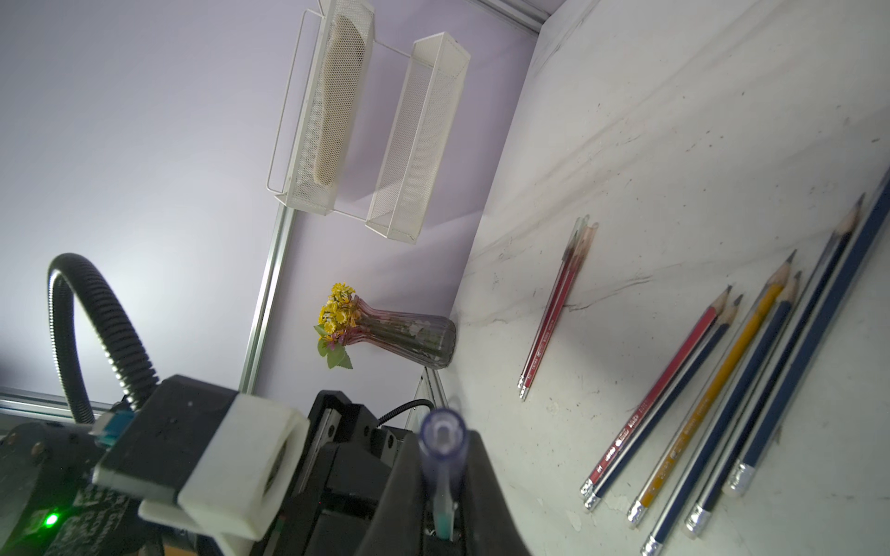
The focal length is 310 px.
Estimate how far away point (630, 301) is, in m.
0.26
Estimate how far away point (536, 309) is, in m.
0.39
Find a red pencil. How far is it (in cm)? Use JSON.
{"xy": [715, 307], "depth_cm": 19.6}
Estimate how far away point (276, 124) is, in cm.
61.4
